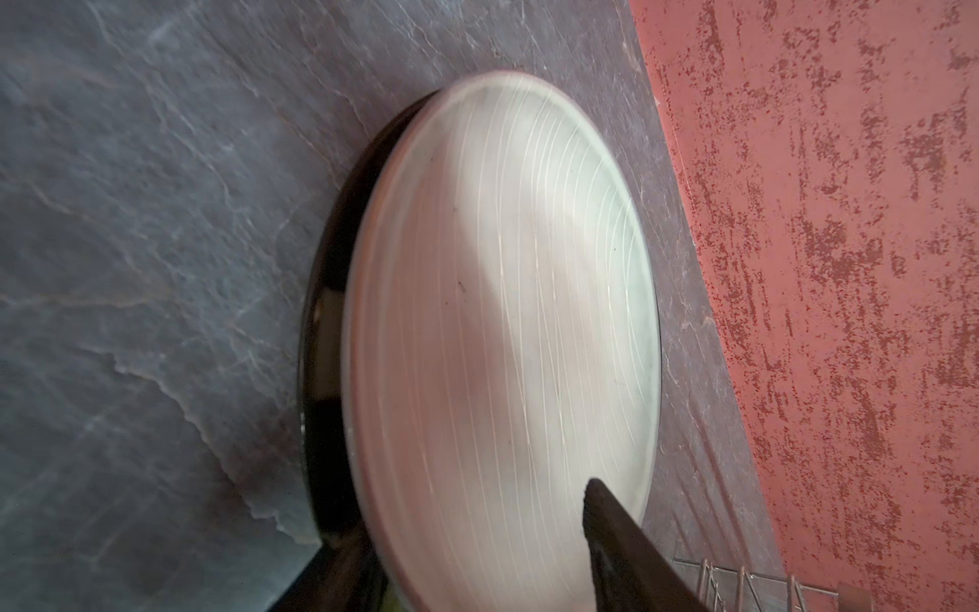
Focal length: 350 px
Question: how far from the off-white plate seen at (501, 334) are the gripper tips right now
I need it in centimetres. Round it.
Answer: 6 centimeters

